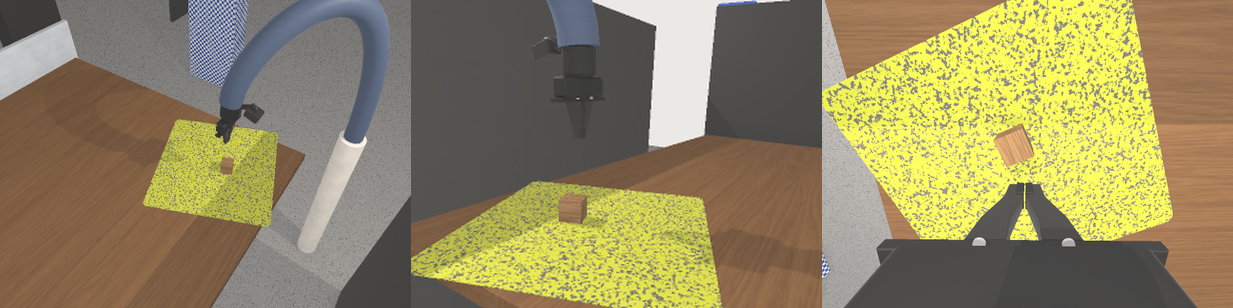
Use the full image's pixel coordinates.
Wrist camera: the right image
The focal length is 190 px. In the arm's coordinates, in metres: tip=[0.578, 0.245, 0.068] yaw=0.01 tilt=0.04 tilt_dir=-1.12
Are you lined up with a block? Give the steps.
Block: at (1014, 145)
Where the gripper would land: (1023, 149)
Offset right in the image ≈ -0.012 m
Offset up in the image ≈ 0.006 m
Image right, in the arm's axes = (cos(yaw), sin(yaw)) = (cos(0.01), sin(0.01)) = (1.000, 0.010)
Image up, in the arm's axes = (-sin(yaw), cos(yaw)) = (-0.010, 1.000)
Move = offset right × image right + offset up × image up = -0.012 × (1.000, 0.010) + 0.006 × (-0.010, 1.000) = (-0.012, 0.006) m
Target = tip + move = (0.578, 0.245) + (-0.012, 0.006) = (0.566, 0.251) m
Length of the move = √((-0.012)² + 0.006²) = 0.013 m
Lined up (within 0.02 m)? 0.013 < 0.02, so yes
